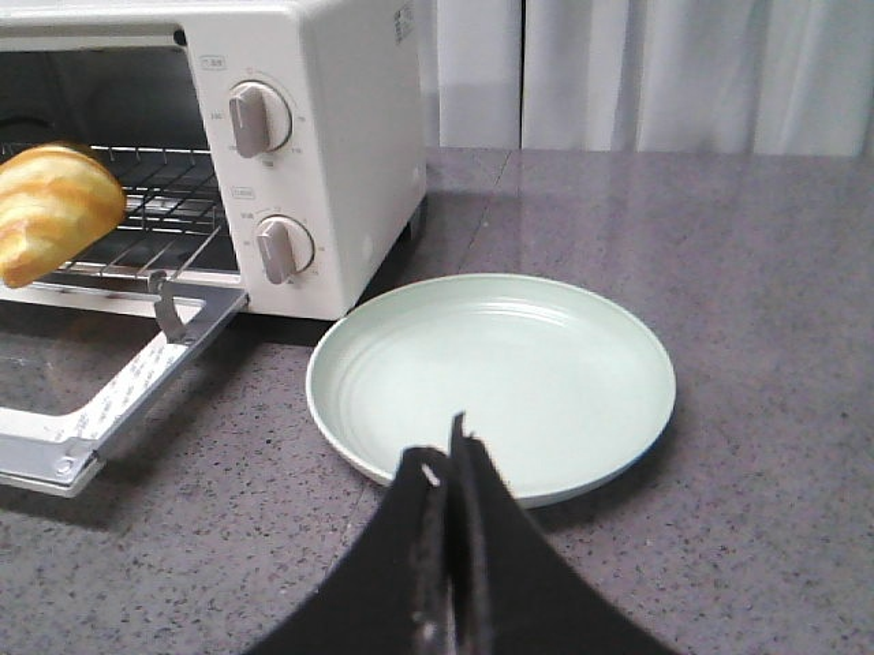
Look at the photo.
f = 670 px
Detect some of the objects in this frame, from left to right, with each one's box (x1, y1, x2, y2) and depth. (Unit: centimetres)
- white toaster oven: [0, 0, 425, 495]; 35.8 cm
- brown bread: [0, 143, 126, 288]; 37.5 cm
- white plate: [306, 274, 676, 506]; 38.0 cm

